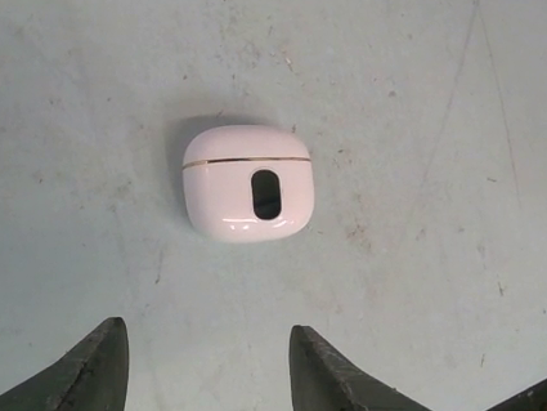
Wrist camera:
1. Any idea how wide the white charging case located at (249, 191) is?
Best guess: 5.2cm.
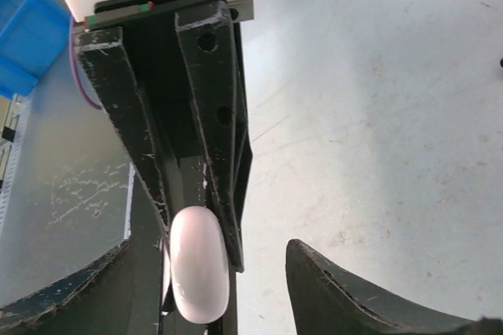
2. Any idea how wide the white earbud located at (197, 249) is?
Best guess: 2.6cm.
